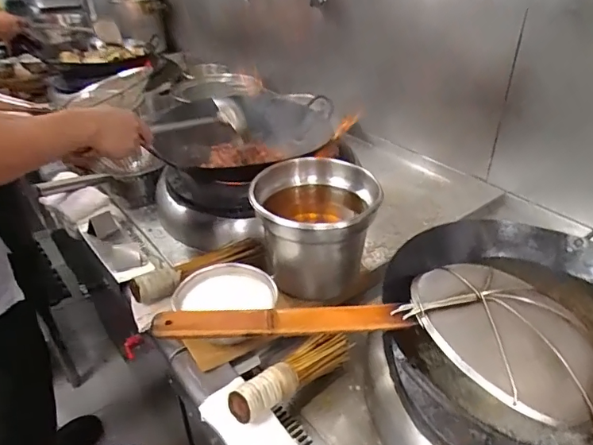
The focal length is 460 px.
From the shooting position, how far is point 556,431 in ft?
1.67

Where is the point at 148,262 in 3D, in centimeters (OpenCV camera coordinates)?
(-30.5, 8.3, 96.1)

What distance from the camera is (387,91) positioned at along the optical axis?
159.5 centimetres

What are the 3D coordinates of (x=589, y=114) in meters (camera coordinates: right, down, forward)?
(0.701, -0.259, 1.070)

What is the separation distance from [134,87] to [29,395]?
95.1 cm

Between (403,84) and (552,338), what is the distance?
116.1cm

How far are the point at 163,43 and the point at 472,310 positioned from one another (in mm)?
1850

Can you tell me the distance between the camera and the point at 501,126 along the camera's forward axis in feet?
3.71

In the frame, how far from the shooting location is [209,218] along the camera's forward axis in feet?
3.47

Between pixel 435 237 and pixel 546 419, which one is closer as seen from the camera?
pixel 546 419

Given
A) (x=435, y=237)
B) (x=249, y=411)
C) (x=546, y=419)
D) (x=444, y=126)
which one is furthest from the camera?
(x=444, y=126)

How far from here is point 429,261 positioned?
755 millimetres

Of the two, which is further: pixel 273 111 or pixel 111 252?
pixel 273 111

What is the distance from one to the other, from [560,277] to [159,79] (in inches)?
59.74

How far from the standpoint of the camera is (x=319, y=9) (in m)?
1.44

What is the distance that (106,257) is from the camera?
0.99 m

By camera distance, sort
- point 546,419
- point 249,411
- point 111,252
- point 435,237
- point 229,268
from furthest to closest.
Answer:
point 111,252 > point 229,268 > point 435,237 > point 249,411 > point 546,419

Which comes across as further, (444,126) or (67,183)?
(444,126)

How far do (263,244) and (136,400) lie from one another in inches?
39.40

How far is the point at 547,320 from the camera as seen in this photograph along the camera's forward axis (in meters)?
0.58

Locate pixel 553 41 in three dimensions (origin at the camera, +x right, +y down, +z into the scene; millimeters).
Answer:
(564, -396, 985)

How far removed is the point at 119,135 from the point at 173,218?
1.340ft

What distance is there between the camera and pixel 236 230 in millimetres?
1070
